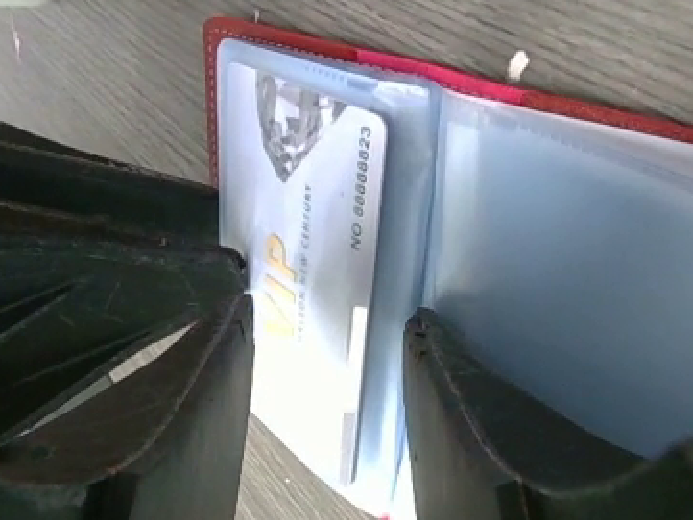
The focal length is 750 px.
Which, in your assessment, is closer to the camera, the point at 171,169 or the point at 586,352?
the point at 586,352

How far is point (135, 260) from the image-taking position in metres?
0.16

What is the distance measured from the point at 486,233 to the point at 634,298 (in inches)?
1.09

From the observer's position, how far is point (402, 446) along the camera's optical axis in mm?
164

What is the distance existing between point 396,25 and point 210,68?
0.07 meters

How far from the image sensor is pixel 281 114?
0.15 metres

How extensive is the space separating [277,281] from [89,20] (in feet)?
0.49

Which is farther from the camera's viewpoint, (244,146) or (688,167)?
(244,146)

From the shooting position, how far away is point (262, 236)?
0.17 m

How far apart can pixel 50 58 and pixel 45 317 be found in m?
0.17

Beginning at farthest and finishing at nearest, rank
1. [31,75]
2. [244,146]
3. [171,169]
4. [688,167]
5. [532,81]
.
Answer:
1. [31,75]
2. [171,169]
3. [244,146]
4. [532,81]
5. [688,167]

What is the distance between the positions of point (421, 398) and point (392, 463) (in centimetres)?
5.7

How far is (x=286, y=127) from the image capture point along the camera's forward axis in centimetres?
15.4

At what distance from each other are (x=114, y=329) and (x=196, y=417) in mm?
85

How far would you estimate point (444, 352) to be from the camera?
0.378ft

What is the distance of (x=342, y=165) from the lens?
14.4cm

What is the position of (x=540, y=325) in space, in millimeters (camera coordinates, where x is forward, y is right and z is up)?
(122, 31, -10)

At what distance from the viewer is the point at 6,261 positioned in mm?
149

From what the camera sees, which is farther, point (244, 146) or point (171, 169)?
point (171, 169)

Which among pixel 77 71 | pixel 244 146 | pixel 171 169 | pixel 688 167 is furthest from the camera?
pixel 77 71

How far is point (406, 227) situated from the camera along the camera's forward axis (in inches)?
5.49

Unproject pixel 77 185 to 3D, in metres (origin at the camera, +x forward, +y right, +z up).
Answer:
(0.174, -0.063, 0.017)

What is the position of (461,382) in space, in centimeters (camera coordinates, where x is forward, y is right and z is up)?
(10.1, 1.5, -1.6)
